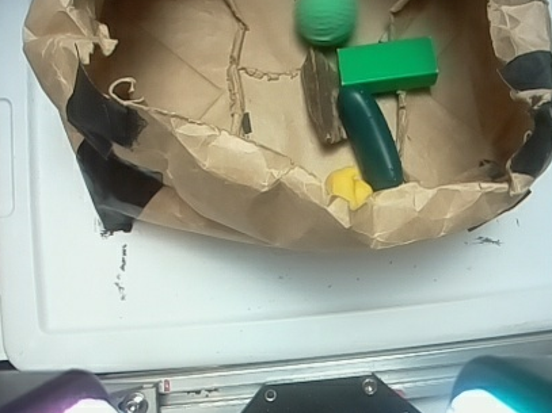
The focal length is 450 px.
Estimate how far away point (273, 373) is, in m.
0.284
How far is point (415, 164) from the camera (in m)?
0.283
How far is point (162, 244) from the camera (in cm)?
28.8
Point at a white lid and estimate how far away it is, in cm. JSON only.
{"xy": [304, 289], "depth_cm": 28.3}
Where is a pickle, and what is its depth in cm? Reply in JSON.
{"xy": [372, 136], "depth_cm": 26.4}
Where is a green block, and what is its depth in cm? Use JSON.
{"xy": [388, 65], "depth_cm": 27.2}
